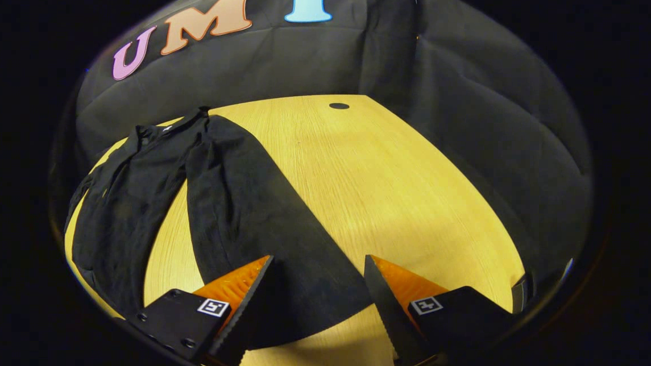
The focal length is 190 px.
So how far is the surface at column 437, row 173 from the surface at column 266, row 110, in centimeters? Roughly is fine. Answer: 43 centimeters.
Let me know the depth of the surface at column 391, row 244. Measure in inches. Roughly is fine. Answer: 6 inches.
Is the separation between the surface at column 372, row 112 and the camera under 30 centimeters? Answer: No.
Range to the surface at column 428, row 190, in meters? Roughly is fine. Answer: 0.22 meters.
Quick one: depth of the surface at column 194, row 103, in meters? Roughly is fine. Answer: 0.52 meters.
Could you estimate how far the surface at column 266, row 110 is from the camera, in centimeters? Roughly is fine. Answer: 45 centimeters.
